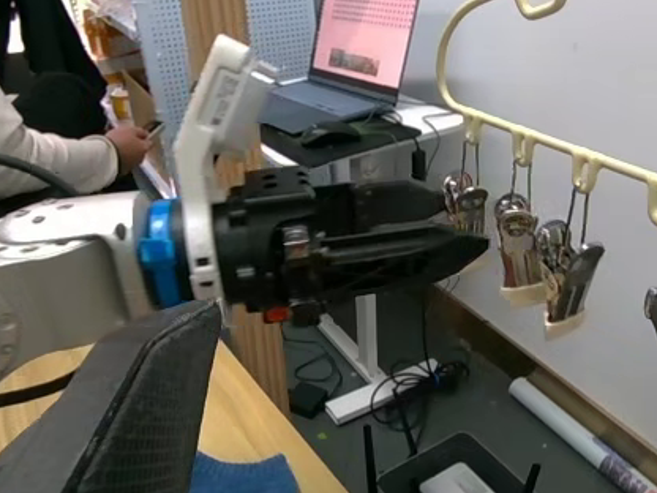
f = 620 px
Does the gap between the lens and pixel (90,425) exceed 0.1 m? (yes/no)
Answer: no
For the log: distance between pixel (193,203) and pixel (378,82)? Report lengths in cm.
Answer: 114.2
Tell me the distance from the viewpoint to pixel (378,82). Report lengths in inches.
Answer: 52.5
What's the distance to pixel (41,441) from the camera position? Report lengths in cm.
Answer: 6.7
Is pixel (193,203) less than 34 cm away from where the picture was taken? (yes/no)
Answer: yes
